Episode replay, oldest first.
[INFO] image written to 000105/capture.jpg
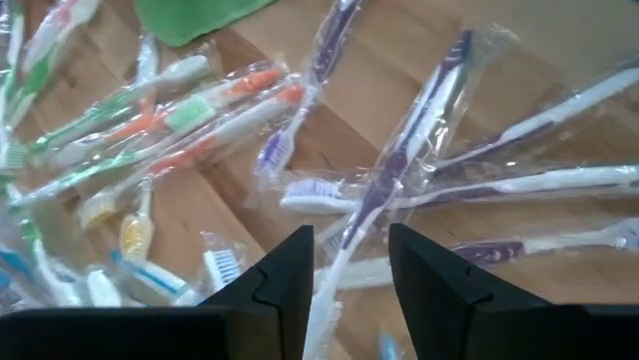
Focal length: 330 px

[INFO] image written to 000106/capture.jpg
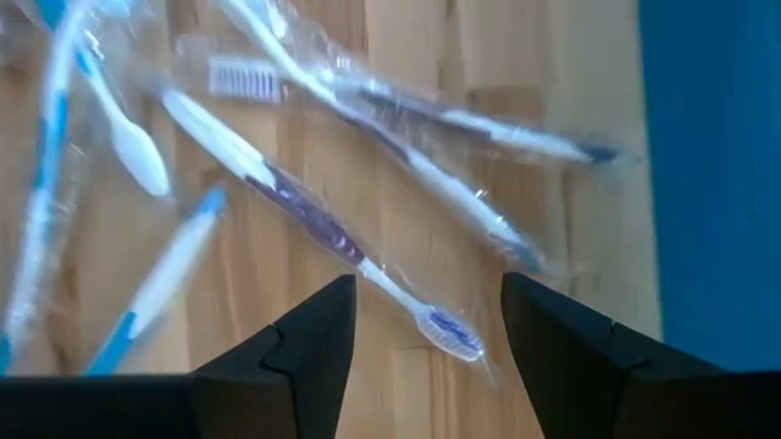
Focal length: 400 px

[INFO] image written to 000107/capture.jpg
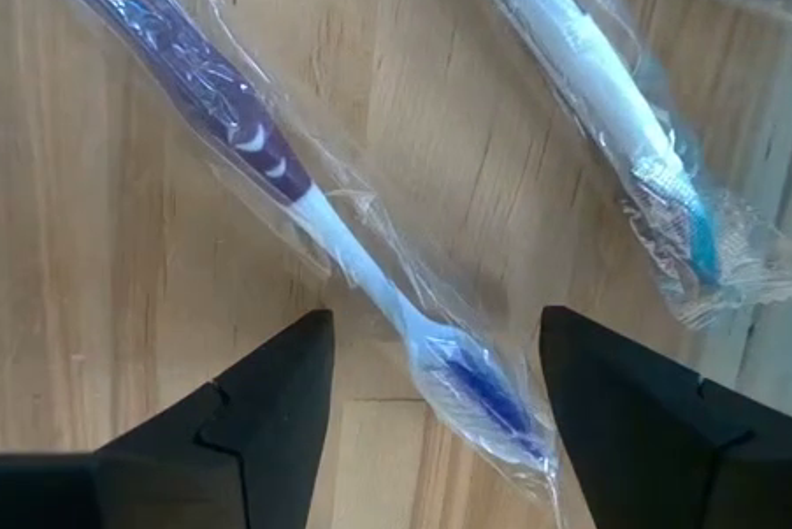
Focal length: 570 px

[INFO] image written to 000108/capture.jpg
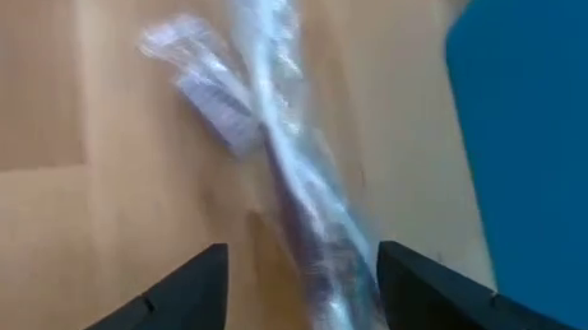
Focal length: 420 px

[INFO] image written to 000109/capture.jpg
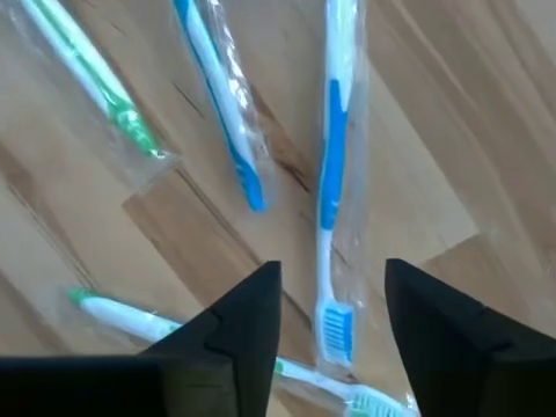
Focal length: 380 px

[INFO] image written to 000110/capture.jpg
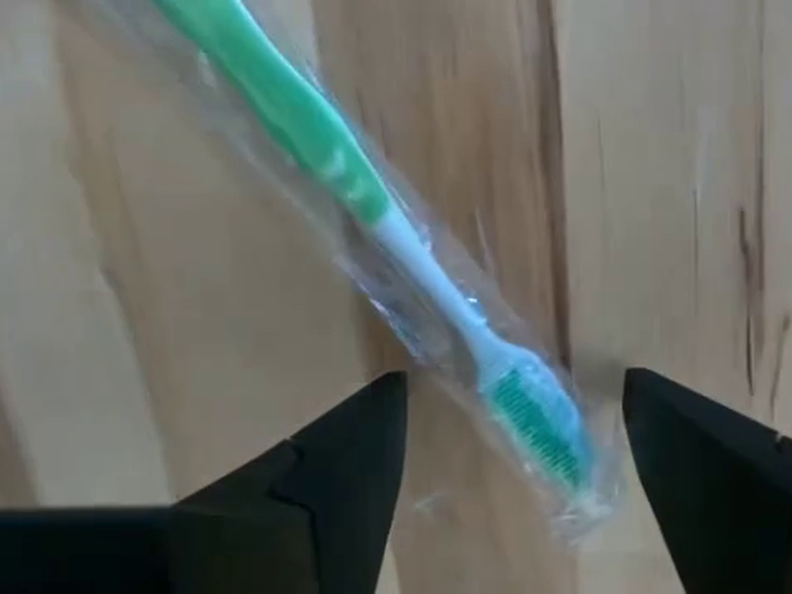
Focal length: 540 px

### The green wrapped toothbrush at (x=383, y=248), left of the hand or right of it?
left

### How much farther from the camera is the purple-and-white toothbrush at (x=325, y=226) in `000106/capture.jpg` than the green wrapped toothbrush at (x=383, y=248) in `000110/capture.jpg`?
77 mm

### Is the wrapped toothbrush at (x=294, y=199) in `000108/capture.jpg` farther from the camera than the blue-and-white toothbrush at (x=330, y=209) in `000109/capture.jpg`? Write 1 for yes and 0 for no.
0

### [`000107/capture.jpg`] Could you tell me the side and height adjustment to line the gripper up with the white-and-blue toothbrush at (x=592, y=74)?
right 23 mm; up 47 mm

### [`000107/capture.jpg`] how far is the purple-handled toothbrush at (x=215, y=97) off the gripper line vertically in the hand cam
up 43 mm

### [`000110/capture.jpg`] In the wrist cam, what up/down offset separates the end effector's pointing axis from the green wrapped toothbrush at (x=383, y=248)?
up 30 mm

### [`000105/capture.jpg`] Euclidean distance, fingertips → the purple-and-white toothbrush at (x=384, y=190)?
approx. 59 mm

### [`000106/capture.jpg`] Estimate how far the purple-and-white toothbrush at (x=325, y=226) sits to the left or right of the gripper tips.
left 43 mm

